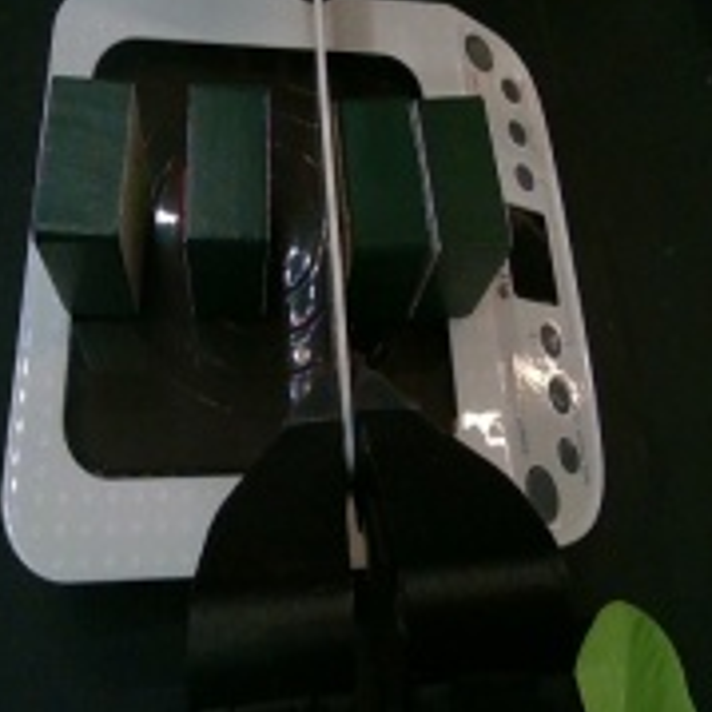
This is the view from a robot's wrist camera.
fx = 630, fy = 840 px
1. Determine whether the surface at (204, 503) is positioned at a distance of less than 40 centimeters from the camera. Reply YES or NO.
YES
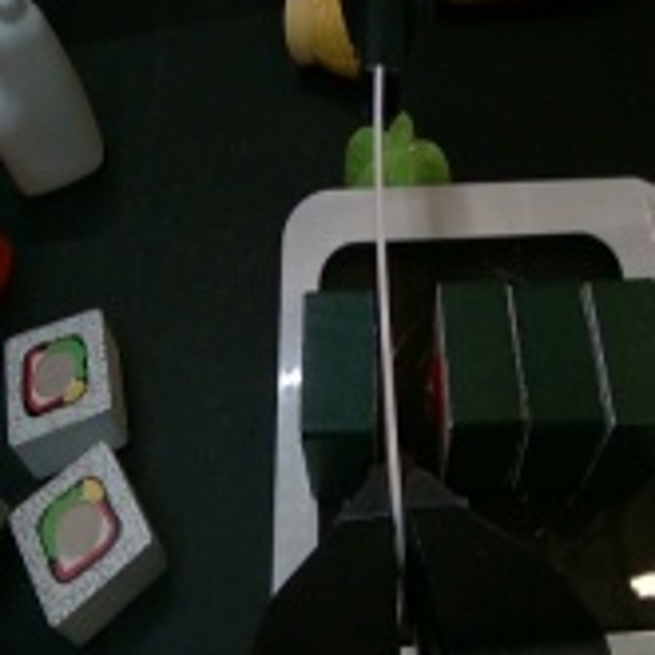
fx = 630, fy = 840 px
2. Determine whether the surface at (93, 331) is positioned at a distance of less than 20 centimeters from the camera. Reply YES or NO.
NO
